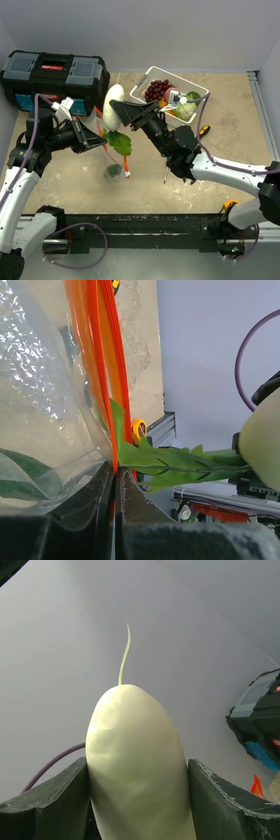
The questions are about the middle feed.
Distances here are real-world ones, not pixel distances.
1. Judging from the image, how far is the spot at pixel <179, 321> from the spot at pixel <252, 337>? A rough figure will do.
22 cm
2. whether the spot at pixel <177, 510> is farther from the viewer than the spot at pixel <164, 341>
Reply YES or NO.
YES
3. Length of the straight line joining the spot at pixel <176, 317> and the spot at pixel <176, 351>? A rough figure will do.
10 cm
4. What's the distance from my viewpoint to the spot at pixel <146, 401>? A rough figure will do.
74 cm
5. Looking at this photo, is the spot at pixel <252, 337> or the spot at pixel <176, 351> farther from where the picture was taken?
the spot at pixel <176, 351>
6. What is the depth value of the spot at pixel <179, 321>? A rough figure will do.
81 cm
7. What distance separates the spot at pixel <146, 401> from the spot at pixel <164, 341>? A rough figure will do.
24 cm
